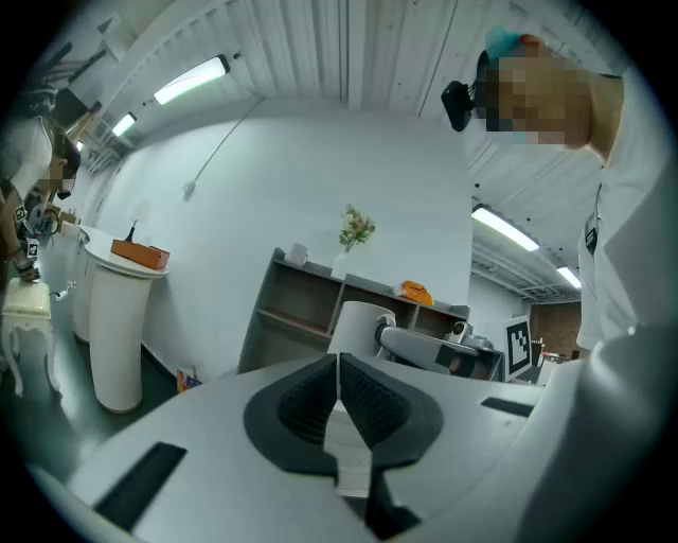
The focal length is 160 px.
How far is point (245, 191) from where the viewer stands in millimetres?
912

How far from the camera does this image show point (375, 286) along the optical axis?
719 millimetres

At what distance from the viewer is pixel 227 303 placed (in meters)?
0.759

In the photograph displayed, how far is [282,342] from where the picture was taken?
68.9 centimetres

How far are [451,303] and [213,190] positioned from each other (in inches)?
67.77

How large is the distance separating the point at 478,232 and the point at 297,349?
299.5 centimetres

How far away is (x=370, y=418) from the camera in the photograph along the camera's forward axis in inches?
2.60

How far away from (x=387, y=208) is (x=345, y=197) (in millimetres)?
237

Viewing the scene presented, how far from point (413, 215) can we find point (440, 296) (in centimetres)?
45.2

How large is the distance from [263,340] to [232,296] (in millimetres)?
301

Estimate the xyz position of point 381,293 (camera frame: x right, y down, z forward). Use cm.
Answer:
(16.1, 8.4, 60.2)

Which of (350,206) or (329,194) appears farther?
(329,194)

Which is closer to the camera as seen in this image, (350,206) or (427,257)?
(350,206)

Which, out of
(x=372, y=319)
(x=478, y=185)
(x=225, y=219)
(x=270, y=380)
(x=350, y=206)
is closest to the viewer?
(x=270, y=380)

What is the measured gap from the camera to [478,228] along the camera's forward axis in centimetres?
200.7

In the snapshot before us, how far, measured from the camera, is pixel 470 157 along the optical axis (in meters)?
1.186

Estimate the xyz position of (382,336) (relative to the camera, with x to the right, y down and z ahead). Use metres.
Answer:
(0.042, 0.064, 0.147)

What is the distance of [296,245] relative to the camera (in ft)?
2.184

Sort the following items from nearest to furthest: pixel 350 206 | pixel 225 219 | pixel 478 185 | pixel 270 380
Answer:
pixel 270 380, pixel 350 206, pixel 225 219, pixel 478 185

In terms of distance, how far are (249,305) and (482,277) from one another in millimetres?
3982

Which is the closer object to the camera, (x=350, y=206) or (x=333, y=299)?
(x=350, y=206)

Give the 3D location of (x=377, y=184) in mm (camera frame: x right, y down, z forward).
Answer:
(221, -518, 863)

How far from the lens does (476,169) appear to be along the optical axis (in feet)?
4.180
